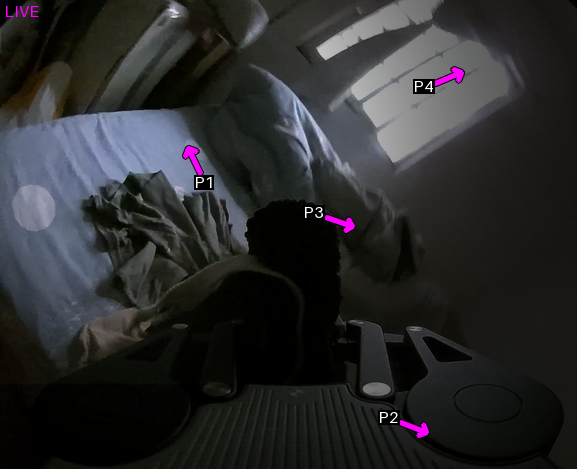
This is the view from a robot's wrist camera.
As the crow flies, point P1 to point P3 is 65.0 centimeters.
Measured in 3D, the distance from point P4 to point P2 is 181.9 centimeters.
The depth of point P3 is 100.8 centimeters.
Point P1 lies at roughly 75.9 centimeters from the camera.
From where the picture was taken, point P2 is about 4.4 centimeters away.
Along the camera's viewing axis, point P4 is 113.8 centimeters out.
